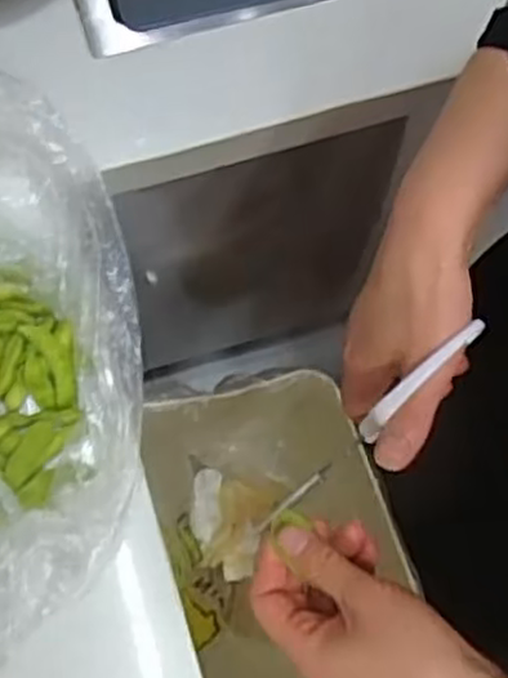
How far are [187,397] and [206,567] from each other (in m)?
0.252

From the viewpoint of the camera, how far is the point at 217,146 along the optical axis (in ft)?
1.811

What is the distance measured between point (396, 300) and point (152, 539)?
18.5 cm

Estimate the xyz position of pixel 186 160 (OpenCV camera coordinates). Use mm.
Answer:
(-47, -124, 553)

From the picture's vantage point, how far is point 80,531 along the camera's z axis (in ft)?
1.425

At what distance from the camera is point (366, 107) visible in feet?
1.872

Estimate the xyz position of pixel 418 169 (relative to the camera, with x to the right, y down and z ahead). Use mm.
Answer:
(81, -86, 416)

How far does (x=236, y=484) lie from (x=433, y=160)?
0.429m

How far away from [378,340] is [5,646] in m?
0.240

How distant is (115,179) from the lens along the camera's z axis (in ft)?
1.792

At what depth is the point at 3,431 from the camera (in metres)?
0.460

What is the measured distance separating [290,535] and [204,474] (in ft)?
1.055

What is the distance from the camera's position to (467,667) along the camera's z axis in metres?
0.383

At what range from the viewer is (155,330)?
46.60 inches

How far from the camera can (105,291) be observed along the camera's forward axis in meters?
0.467

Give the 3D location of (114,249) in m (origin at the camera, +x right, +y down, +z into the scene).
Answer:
(-0.082, -0.053, 0.469)

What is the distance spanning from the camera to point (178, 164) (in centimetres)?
55.3
